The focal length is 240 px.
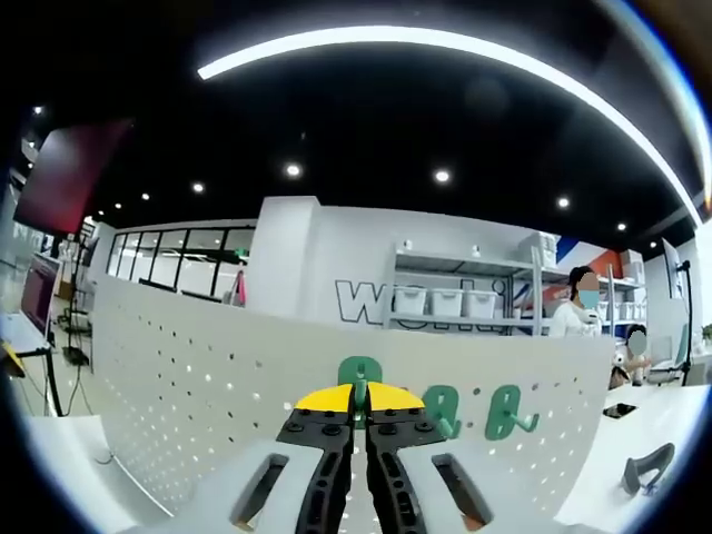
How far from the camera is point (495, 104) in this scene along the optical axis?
1.439 m

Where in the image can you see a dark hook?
[648,467]

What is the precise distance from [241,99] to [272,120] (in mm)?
460

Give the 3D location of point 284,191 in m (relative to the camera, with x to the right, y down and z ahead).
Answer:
(-1.080, -1.192, 3.106)

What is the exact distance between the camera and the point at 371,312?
2.560 metres

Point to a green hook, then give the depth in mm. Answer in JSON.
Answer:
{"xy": [358, 376], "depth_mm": 123}

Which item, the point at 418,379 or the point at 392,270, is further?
the point at 392,270

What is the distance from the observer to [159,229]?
12.900 ft

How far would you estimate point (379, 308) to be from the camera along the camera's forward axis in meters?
2.562

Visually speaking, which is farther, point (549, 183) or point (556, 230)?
point (556, 230)

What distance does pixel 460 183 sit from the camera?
8.560ft

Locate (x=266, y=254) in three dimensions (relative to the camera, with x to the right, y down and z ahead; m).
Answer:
(-1.075, -0.240, 2.561)

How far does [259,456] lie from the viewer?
46 millimetres

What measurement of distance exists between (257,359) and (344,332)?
69 millimetres

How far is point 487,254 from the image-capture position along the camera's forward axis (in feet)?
8.584

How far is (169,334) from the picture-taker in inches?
6.54

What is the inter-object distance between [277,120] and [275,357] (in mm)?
2782

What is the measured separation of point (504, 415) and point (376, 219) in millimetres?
2818
